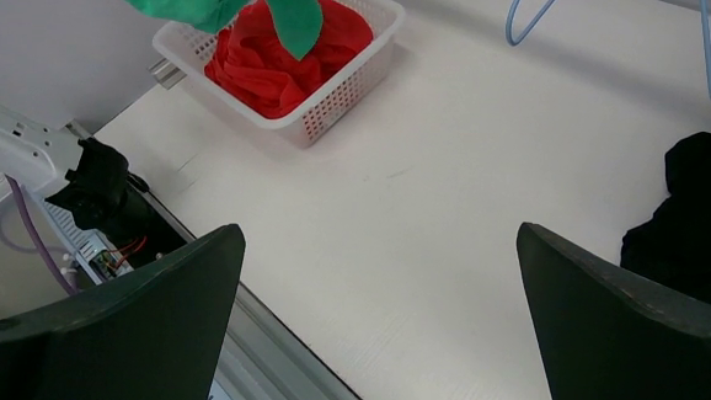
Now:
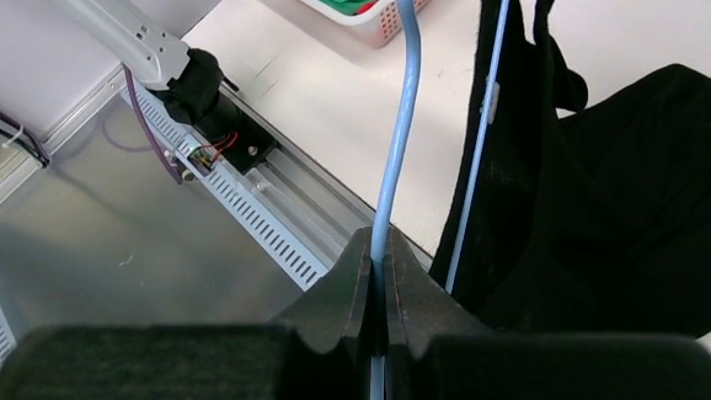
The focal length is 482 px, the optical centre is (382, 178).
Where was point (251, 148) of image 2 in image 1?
[160, 254]
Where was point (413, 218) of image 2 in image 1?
[332, 338]
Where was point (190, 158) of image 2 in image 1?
[92, 262]
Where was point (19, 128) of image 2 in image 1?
out of view
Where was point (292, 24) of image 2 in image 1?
[218, 118]
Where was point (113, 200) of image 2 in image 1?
out of view
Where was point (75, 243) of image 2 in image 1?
out of view
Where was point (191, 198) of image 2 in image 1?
hidden
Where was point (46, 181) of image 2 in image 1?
out of view
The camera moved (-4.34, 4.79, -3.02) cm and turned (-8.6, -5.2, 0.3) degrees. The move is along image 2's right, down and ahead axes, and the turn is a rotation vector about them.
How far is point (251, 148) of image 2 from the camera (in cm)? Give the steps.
In image 1: (160, 254)
Lens distortion: small
With the camera's turn undone = (160, 254) rotated by (8.6, 5.2, -0.3) degrees = (214, 181)
Shift in x = 214 − 251 = -37 px
Pixels from centre = 214 − 382 = -168 px
Depth = (focal length × move right − pixels from centre × move ahead) / shift = (482 × (-4.34) − (-168) × (-3.02)) / (-37) = (-2091.88 − 507.36) / (-37) = -2599.24 / (-37) = 70.2 cm
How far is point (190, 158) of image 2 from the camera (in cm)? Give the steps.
In image 1: (92, 262)
Lens distortion: small
With the camera's turn undone = (92, 262) rotated by (8.6, 5.2, -0.3) degrees = (152, 188)
Shift in x = 152 − 190 = -38 px
Pixels from centre = 152 − 382 = -230 px
Depth = (focal length × move right − pixels from centre × move ahead) / shift = (482 × (-4.34) − (-230) × (-3.02)) / (-38) = (-2091.88 − 694.6) / (-38) = -2786.48 / (-38) = 73.3 cm
